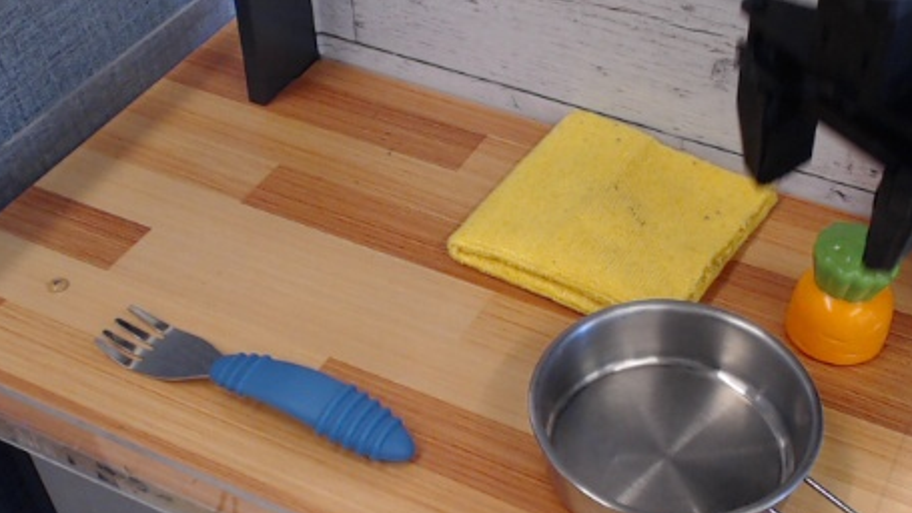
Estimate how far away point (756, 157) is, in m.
0.429
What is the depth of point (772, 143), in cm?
42.5
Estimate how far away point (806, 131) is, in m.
0.434
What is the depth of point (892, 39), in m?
0.350
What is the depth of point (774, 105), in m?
0.410
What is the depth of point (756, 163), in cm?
43.2
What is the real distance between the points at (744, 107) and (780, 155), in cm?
2.6
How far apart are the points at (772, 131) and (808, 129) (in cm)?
2.1
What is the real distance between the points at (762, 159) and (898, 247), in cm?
6.3
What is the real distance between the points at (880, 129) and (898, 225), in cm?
3.1
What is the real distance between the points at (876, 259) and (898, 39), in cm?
8.0
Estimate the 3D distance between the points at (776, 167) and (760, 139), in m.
0.020
